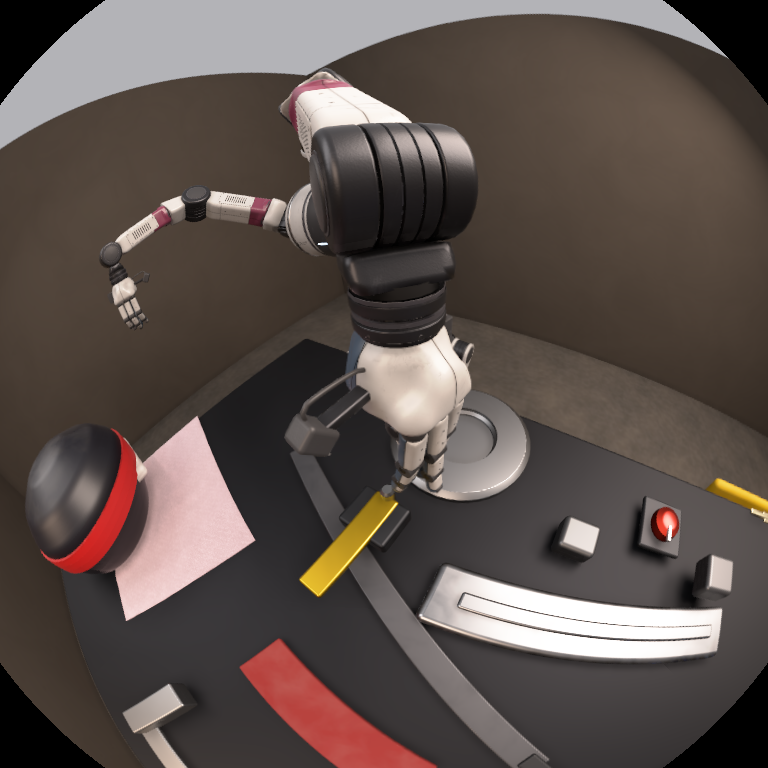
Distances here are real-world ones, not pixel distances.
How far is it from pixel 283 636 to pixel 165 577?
232 millimetres

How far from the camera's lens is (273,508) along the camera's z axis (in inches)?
15.73

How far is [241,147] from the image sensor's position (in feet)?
4.751

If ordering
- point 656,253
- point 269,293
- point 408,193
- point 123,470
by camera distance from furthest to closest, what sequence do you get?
1. point 269,293
2. point 656,253
3. point 123,470
4. point 408,193

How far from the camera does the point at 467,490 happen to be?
377mm

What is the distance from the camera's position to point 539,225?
1450 millimetres

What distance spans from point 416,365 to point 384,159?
110 mm

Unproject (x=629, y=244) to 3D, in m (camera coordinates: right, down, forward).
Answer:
(1.478, -0.840, 1.124)

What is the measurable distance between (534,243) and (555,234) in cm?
16.5

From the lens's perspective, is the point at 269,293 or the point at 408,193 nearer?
the point at 408,193

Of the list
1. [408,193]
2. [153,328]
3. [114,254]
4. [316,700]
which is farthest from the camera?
[153,328]

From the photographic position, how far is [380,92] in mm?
1340

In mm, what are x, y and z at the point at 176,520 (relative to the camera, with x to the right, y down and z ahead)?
(-372, 245, 377)

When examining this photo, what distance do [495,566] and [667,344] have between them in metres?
2.074

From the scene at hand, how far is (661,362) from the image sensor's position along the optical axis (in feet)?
4.369

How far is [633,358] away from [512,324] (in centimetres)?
99.0

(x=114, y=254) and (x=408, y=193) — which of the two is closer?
(x=408, y=193)

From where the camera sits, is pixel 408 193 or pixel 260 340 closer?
pixel 408 193

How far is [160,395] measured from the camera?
1.688m

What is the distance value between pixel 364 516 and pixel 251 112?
2678 millimetres

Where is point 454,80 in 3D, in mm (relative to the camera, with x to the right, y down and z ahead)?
(456, -1962, 1053)

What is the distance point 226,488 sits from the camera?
16.91 inches

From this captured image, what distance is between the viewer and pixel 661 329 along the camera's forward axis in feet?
4.048
